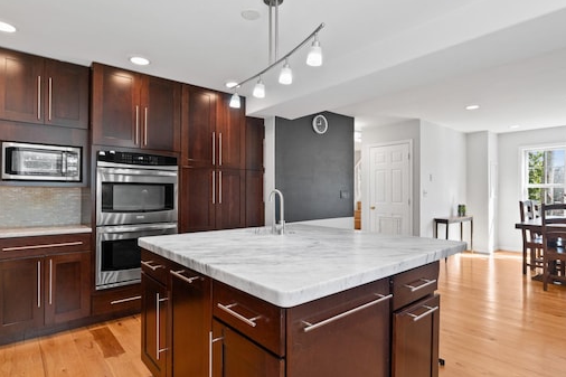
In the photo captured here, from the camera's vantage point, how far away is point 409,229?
18.7 ft

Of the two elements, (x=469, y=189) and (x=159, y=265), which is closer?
(x=159, y=265)

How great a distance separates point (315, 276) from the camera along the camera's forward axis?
1.18 meters

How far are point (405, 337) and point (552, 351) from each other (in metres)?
1.87

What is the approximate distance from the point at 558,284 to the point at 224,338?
191 inches

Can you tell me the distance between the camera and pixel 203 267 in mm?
1393

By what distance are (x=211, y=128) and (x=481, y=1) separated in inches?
108

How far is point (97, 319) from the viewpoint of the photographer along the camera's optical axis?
3086 millimetres

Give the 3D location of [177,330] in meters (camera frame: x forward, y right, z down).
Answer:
(1.66, -0.54, 0.73)

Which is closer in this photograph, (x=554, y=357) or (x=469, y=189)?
(x=554, y=357)

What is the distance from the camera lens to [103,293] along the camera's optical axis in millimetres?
3067

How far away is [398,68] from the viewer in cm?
264

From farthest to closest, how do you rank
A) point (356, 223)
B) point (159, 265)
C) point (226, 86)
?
point (356, 223) > point (226, 86) > point (159, 265)

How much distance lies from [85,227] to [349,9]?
284 centimetres

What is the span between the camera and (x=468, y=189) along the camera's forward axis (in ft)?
22.4

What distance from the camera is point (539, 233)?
14.2 ft

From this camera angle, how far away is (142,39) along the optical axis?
2708 millimetres

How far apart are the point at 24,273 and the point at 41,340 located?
1.93 ft

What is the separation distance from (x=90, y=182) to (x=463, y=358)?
11.5 ft

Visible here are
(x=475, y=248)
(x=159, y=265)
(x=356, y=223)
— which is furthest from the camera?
(x=356, y=223)

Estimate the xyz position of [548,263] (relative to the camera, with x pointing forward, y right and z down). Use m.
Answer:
(4.61, 3.72, 1.06)

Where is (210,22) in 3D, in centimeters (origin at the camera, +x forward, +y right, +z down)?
(245, -51, -117)

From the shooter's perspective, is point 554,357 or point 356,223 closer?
point 554,357
